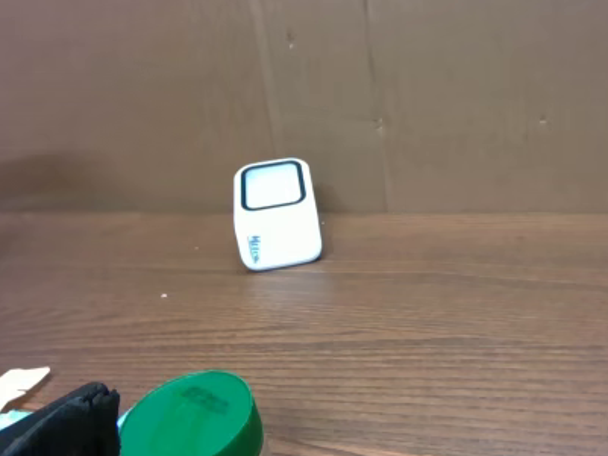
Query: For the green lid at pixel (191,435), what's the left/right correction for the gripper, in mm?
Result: 88 mm to the left
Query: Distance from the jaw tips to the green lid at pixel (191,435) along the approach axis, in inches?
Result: roughly 3.8 in
